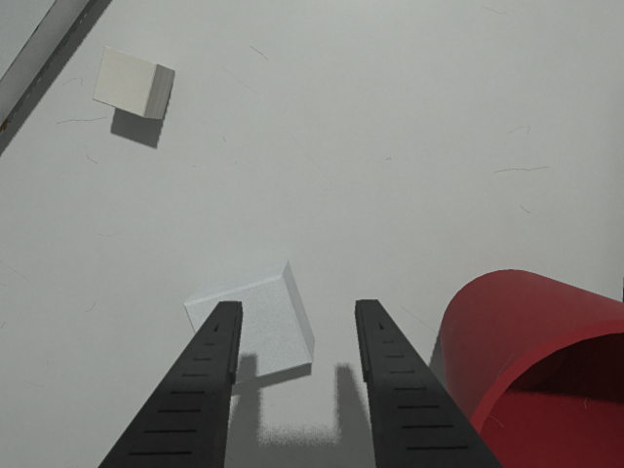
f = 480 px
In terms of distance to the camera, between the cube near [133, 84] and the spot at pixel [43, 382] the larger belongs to the spot at pixel [43, 382].
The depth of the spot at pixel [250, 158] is 18 centimetres.
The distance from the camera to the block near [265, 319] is 16 centimetres.
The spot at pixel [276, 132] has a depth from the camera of 17 centimetres.
